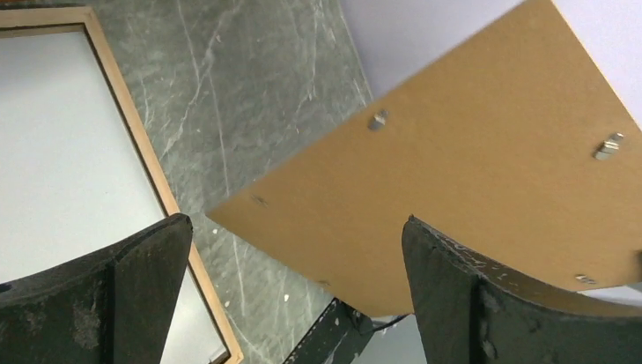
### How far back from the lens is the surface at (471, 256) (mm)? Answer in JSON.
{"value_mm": 103}

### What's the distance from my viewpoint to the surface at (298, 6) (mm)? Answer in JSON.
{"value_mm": 668}

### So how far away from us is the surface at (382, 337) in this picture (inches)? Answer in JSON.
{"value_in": 29.6}

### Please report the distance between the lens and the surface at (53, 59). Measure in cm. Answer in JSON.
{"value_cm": 36.2}

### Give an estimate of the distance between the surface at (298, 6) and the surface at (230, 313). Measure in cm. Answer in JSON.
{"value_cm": 51.9}

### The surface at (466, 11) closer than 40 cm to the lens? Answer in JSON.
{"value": false}

